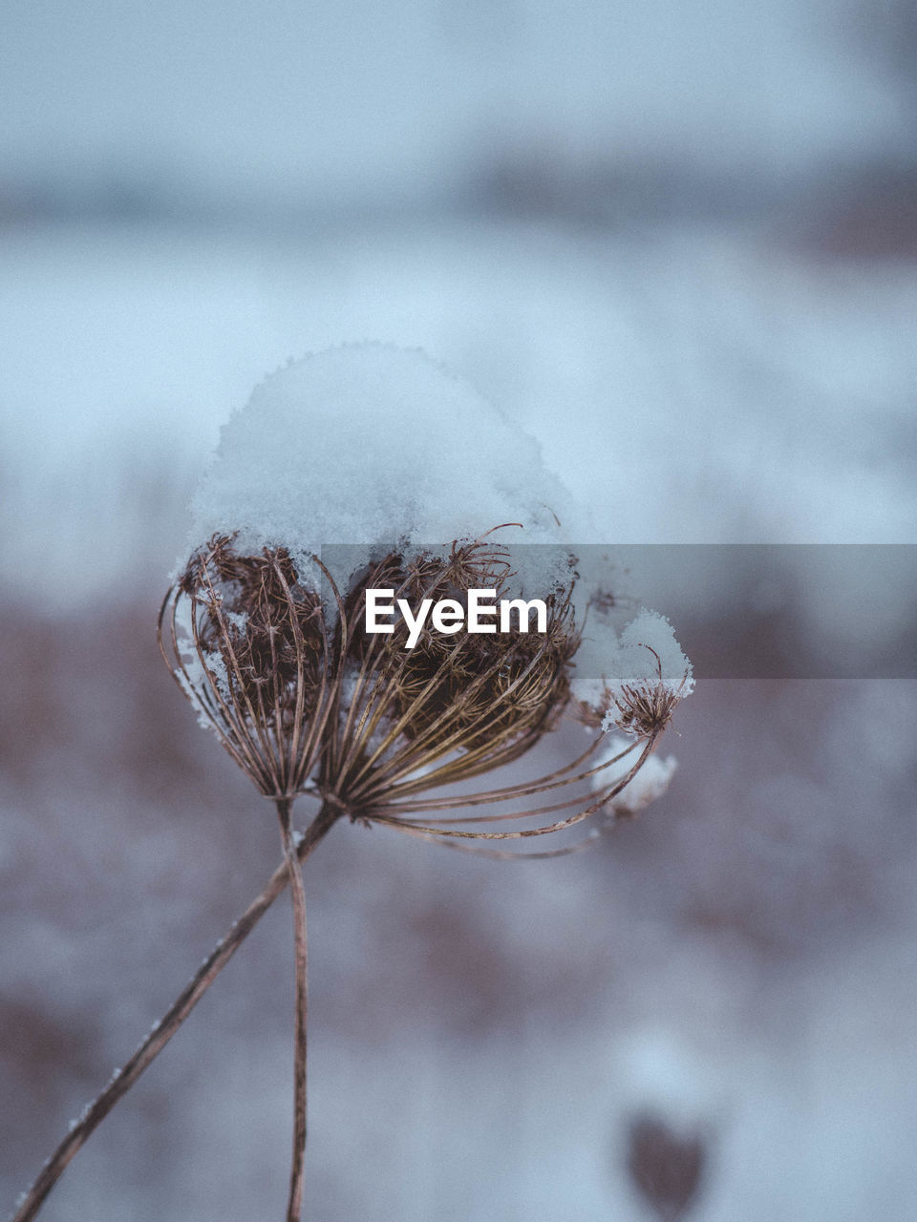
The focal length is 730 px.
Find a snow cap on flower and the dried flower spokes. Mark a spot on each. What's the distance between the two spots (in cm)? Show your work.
Snow cap on flower: pixel (372, 461), depth ≈ 8.8 cm
Dried flower spokes: pixel (402, 693), depth ≈ 9.4 cm
Gap across the image ≈ 2.9 cm
Depth gap = 9.4 − 8.8 = 0.6 cm
Total distance = √(gap across the image² + depth gap²) = √(2.9² + 0.6²) = 3.0 cm
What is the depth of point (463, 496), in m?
0.087
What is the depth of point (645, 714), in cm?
8.8
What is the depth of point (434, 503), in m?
0.086
